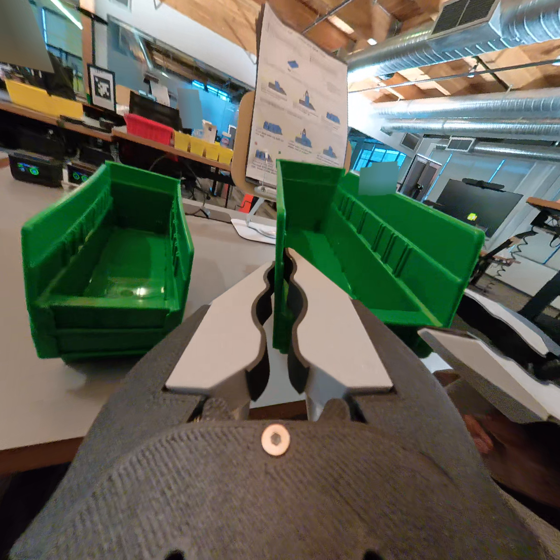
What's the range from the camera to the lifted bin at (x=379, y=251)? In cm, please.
21.1 cm

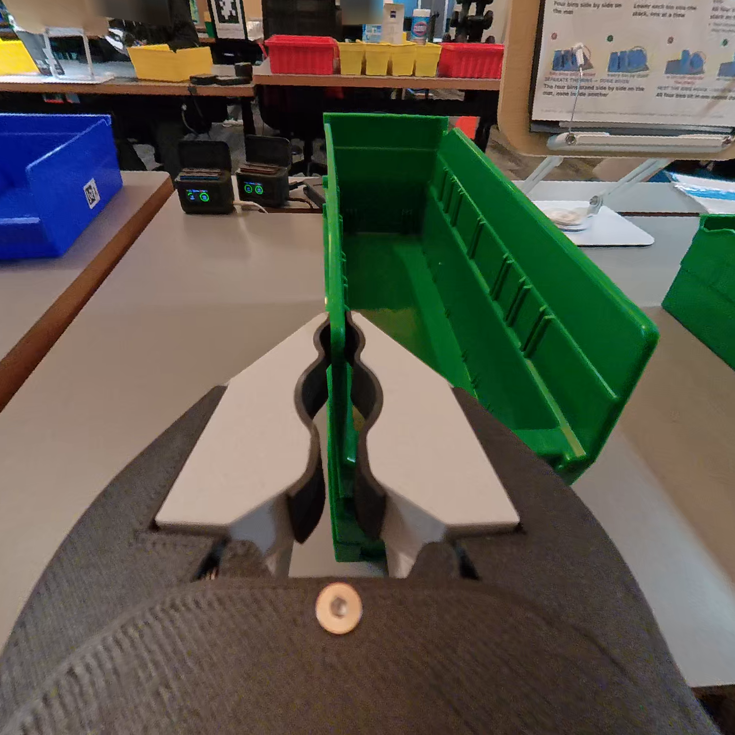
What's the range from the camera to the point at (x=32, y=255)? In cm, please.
41.8 cm

